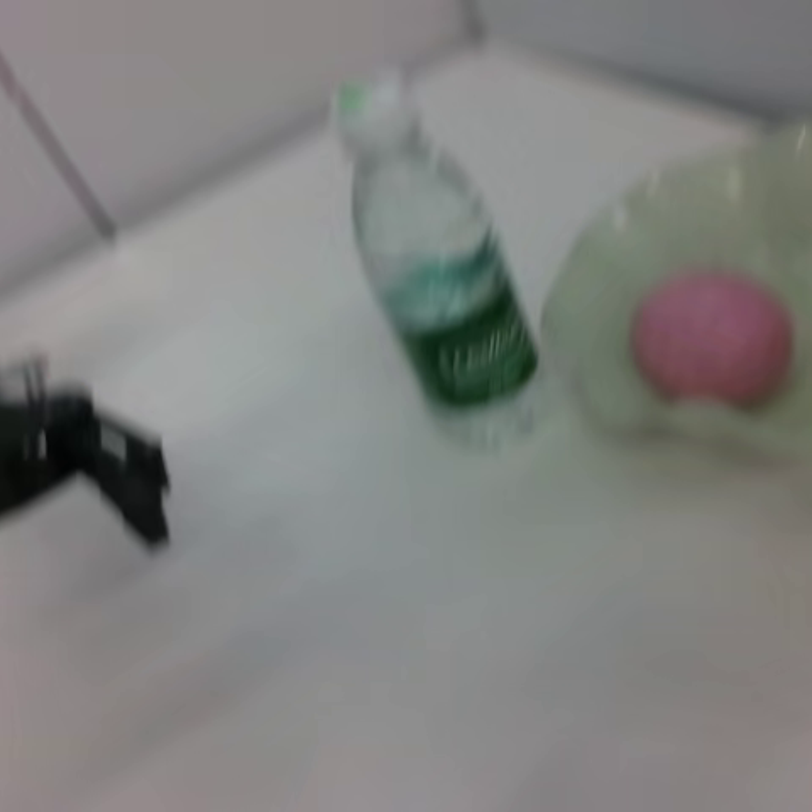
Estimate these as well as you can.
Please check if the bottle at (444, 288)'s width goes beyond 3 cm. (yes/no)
yes
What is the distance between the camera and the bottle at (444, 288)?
16.5 in
